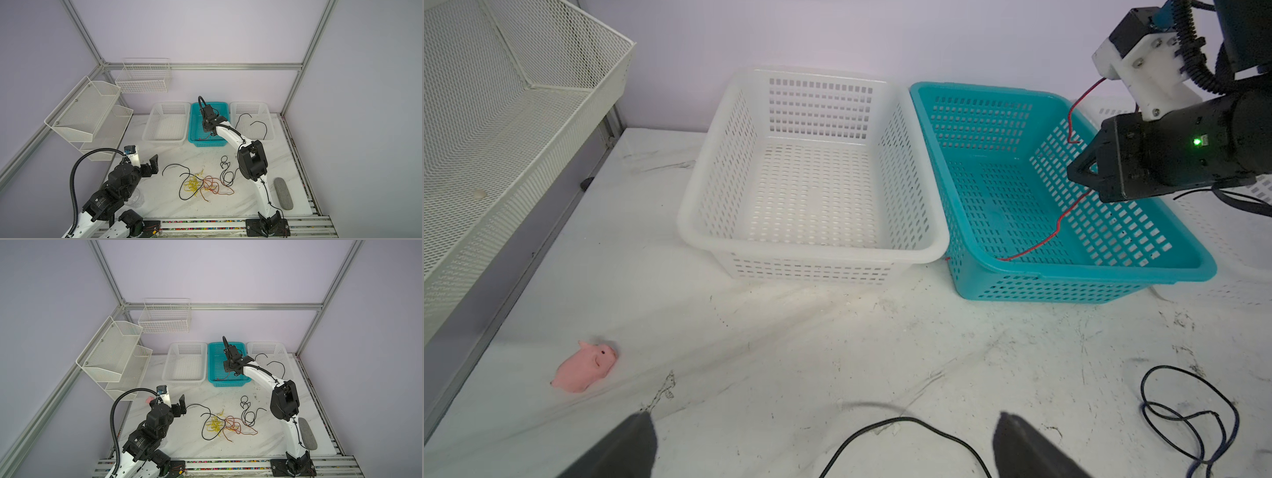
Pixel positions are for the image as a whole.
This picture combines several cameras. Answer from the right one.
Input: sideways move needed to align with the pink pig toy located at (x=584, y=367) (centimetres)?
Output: Left: 21.5 centimetres
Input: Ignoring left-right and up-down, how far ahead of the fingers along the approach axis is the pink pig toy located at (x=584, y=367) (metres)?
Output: 0.171 metres
